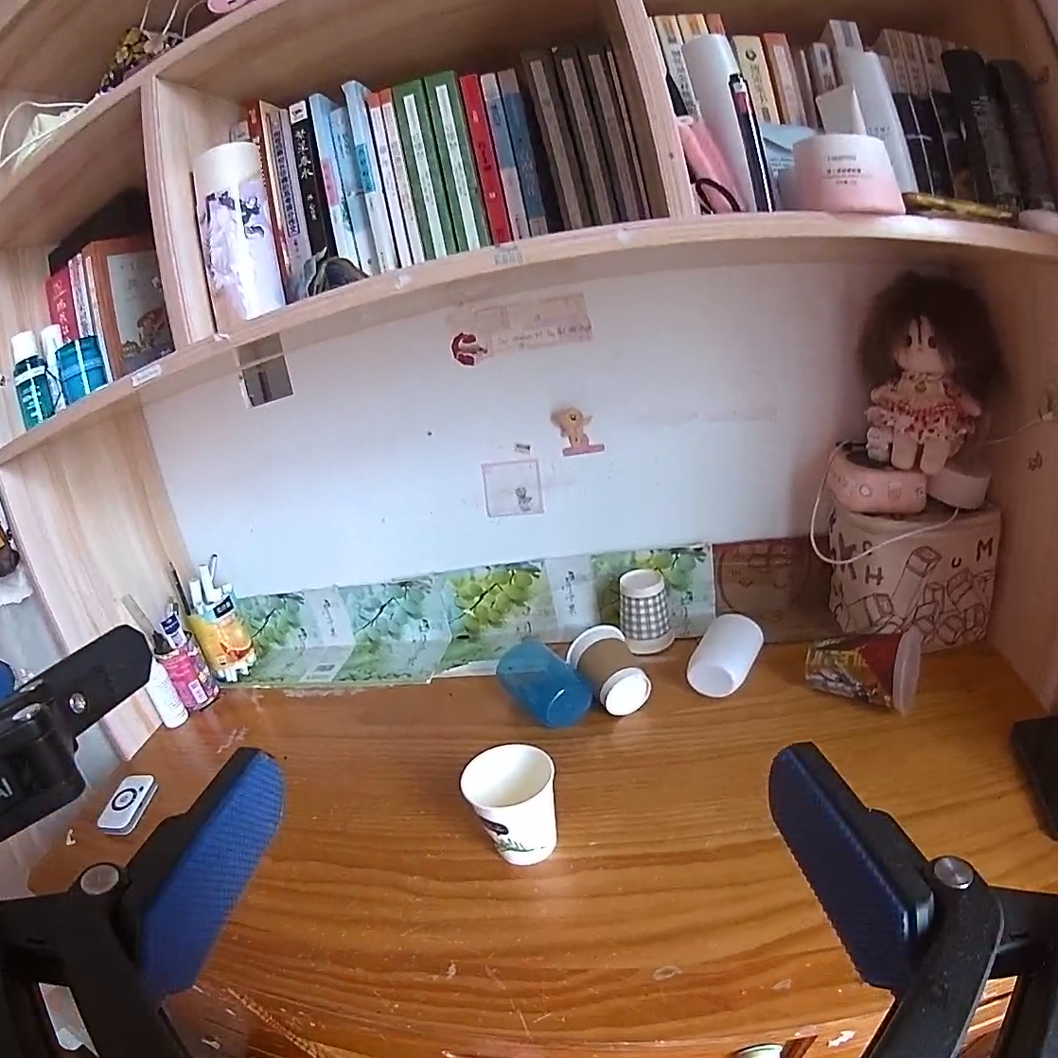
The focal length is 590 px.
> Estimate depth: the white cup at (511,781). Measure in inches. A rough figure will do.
I'd say 18 inches.
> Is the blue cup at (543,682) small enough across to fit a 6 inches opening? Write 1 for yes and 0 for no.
1
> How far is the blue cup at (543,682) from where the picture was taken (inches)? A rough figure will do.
Approximately 24 inches.
